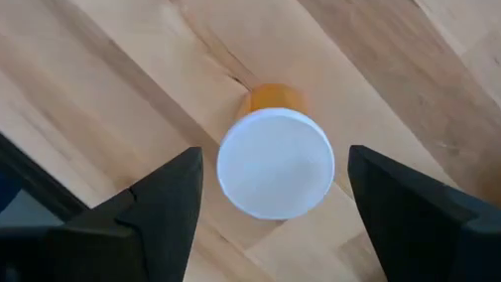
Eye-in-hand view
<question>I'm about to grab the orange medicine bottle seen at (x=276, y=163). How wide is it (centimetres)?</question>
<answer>Roughly 4.5cm.</answer>
